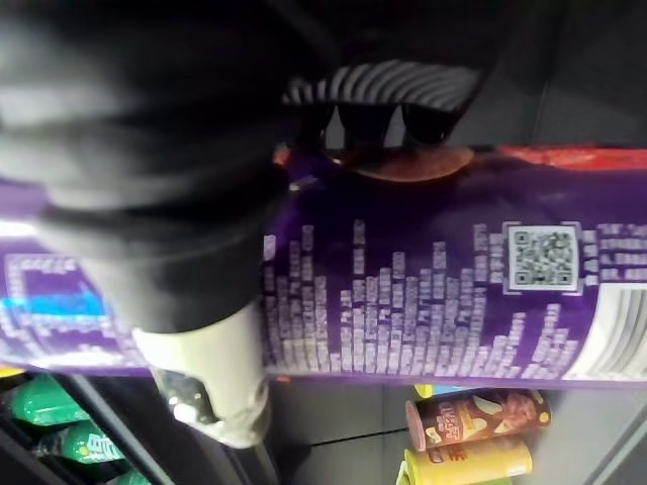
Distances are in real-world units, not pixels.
How far is pixel (x=290, y=319) from pixel (x=397, y=319)? Reply in plain English. 0.028 meters
Please compute the straight-line distance between pixel (x=297, y=359) and pixel (x=424, y=305). Reply in plain English. Around 0.037 meters, point to point.
please estimate depth for pixel (x=572, y=368)
Reply in plain English. About 0.080 meters.
Quick check: how far is pixel (x=496, y=375) from pixel (x=41, y=310)? Reply in plain English. It comes to 0.123 meters.
Give me the depth of pixel (x=290, y=319). Reply in plain English. Around 0.080 meters.
Compute the depth of pixel (x=424, y=305) in camera coordinates. Reply in plain English. The depth is 0.077 meters.
